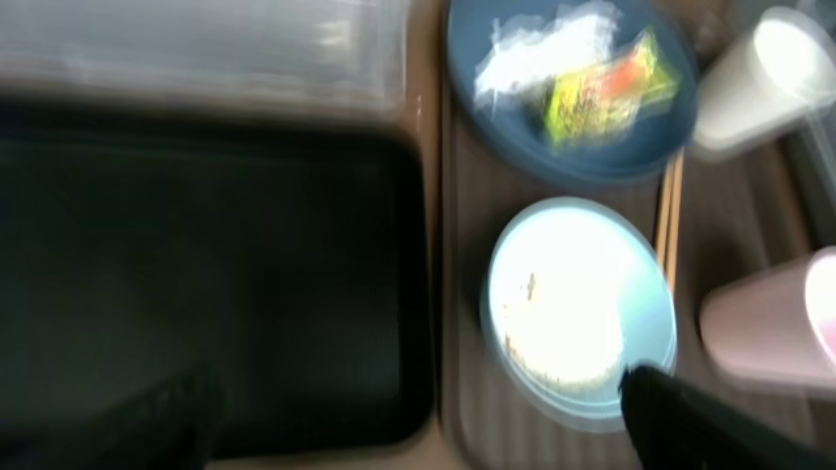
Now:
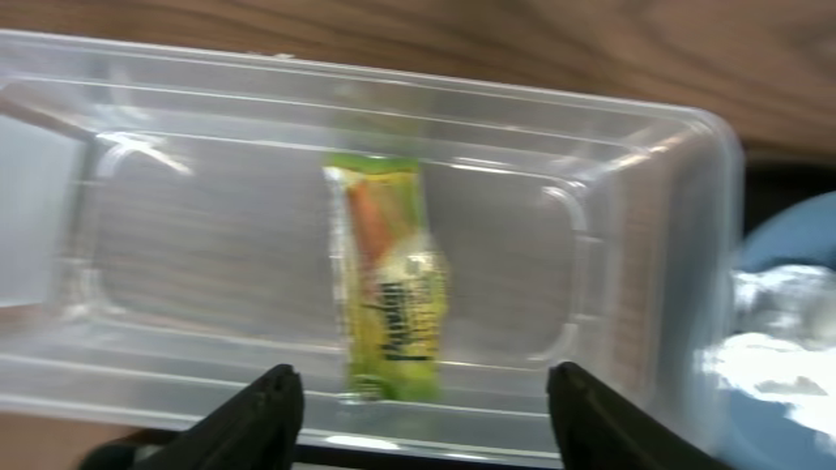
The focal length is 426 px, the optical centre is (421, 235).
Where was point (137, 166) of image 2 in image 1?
out of view
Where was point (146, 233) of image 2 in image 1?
out of view
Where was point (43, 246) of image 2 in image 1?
out of view
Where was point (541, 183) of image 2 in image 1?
out of view
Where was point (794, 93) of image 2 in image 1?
out of view
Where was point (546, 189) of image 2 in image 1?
out of view
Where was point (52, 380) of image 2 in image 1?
out of view
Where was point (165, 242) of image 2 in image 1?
out of view
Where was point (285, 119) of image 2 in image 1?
out of view
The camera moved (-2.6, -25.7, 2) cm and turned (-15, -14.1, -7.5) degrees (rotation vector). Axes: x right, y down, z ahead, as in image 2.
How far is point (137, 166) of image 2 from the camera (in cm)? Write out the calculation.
In image 1: out of view, so can't triangulate
Estimated depth ≈ 25.3 cm
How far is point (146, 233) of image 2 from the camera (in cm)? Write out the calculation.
In image 1: out of view, so can't triangulate
Estimated depth ≈ 25.0 cm
